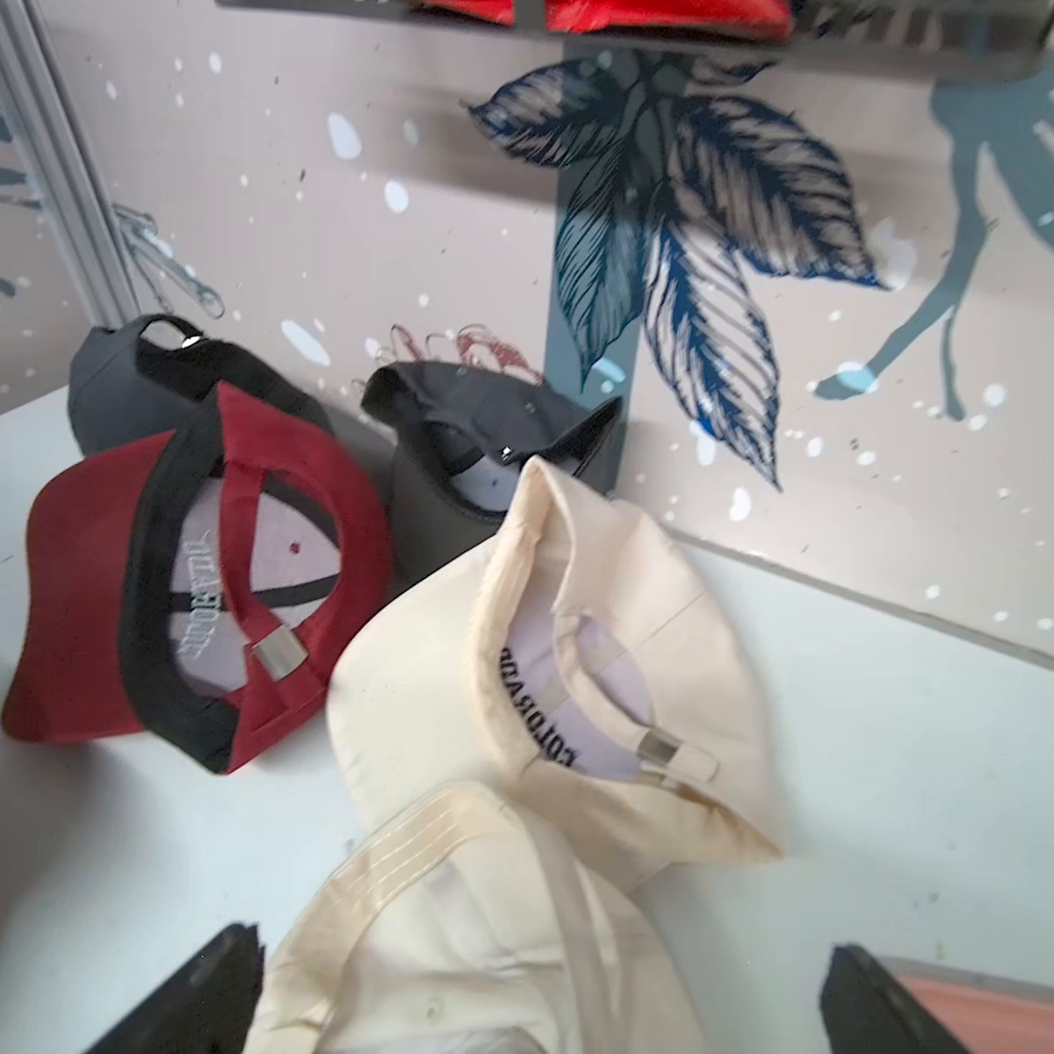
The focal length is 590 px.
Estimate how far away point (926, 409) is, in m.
0.43
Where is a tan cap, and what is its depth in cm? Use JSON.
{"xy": [554, 674], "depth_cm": 36.9}
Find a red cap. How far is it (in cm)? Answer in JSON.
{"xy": [97, 682], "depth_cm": 35.4}
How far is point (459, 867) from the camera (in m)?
0.27
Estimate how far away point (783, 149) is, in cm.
39.1
